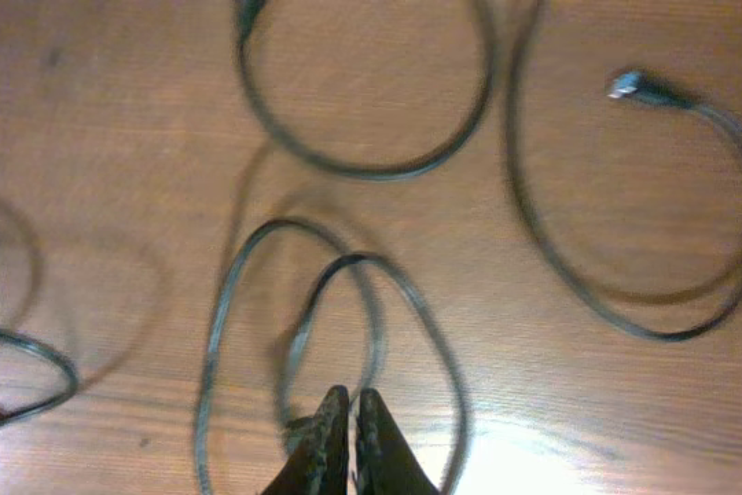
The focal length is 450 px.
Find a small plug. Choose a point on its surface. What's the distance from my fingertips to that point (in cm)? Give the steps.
Where the fingertips would meet: pixel (356, 410), depth ≈ 9.5 cm
Small plug: pixel (634, 87), depth ≈ 26.5 cm
Forward = object depth − fingertip depth = 26.5 − 9.5 = 17.0 cm
Right of the fingertips ≈ 16.6 cm
Down from the fingertips ≈ -13.0 cm
Distance = √(forward² + right² + down²) = √(17.0² + 16.6² + (-13.0)²) = 27.1 cm
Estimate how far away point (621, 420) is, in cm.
27.7
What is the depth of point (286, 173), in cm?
26.5
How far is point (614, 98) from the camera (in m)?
0.268
